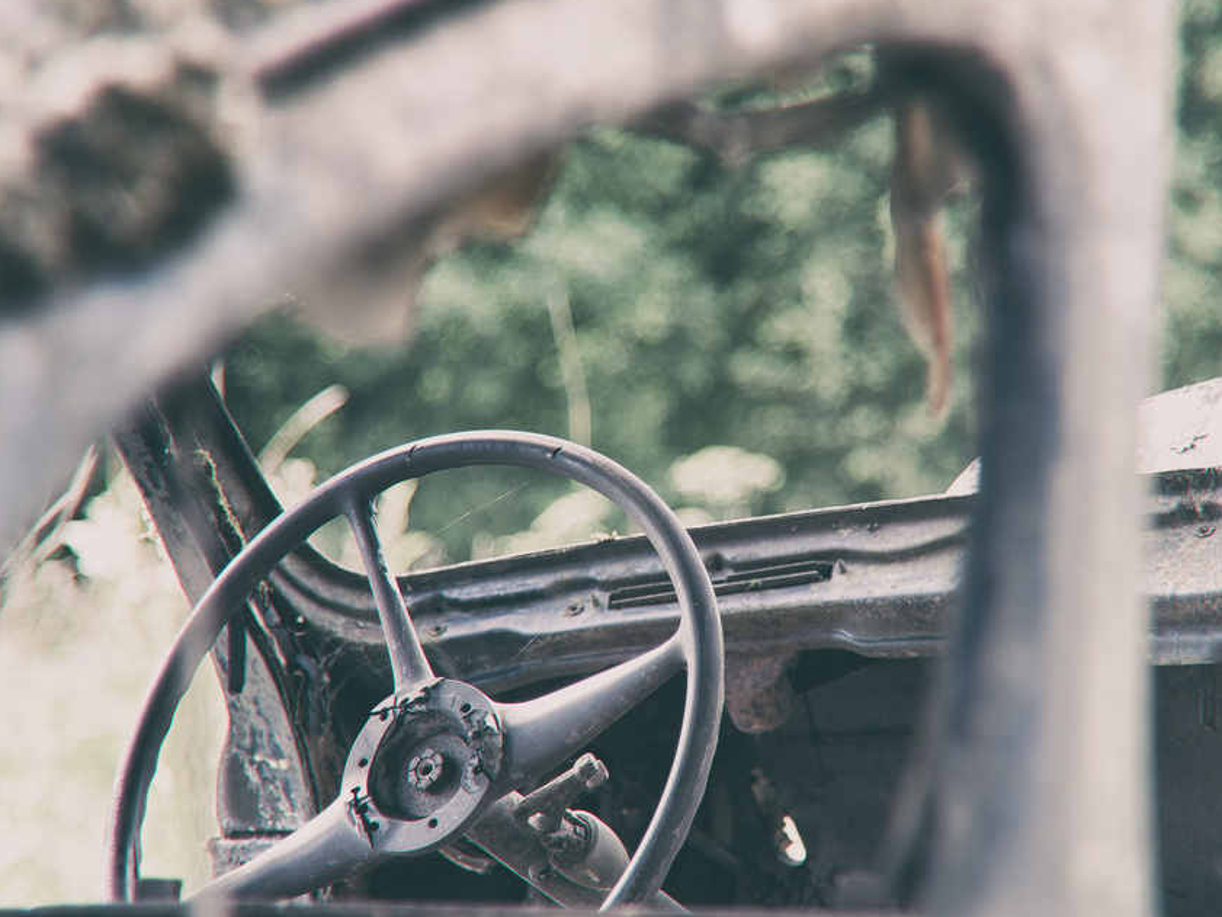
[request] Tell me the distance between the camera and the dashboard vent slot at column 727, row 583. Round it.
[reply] About 1.2 meters
